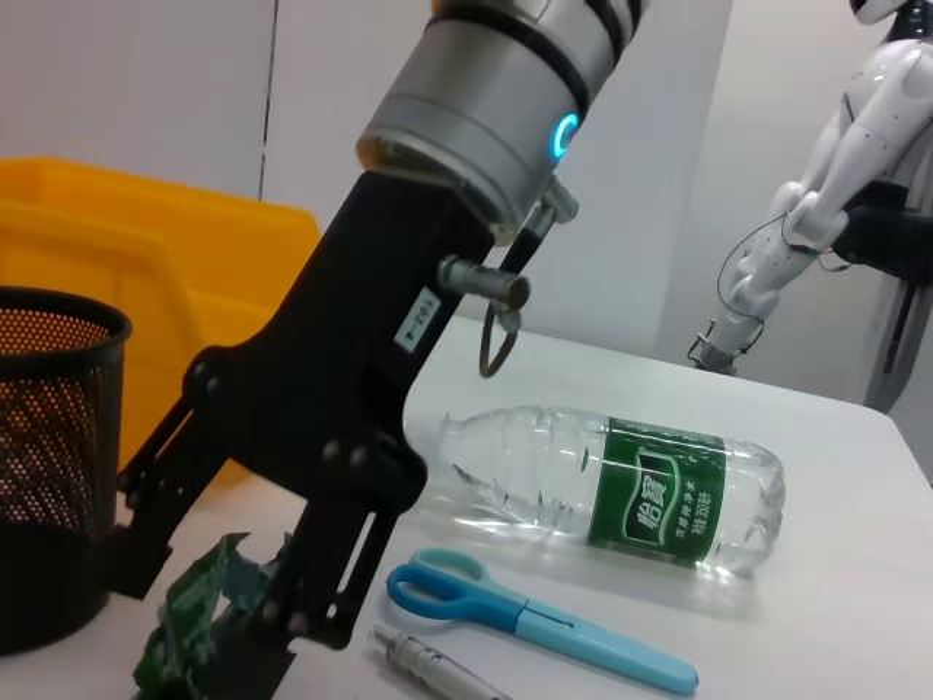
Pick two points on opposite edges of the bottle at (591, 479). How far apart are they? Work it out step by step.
Physical size ≈ 5.8 cm
Edges: (581, 536), (604, 416)
Apparent size = √((604 - 581)² + (536 - 416)²) = 122 px
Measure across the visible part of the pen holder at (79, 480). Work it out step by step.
Physical size ≈ 12.2 cm
Edges: (64, 295), (64, 635)
Apparent size = 635 - 295 = 340 px
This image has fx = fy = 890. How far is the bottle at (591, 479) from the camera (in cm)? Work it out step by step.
Depth = focal length · physical size / apparent size = 890 · 5.8 / 122 = 42.3 cm
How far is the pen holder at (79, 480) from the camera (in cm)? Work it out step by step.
Depth = focal length · physical size / apparent size = 890 · 12.2 / 340 = 31.9 cm
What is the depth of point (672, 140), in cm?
78.3
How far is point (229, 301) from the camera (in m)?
0.53
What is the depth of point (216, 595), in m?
0.24
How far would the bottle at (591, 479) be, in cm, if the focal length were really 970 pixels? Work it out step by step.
Depth = focal length · physical size / apparent size = 970 · 5.8 / 122 = 46.1 cm
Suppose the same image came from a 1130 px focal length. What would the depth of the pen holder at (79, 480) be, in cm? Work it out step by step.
Depth = focal length · physical size / apparent size = 1130 · 12.2 / 340 = 40.5 cm
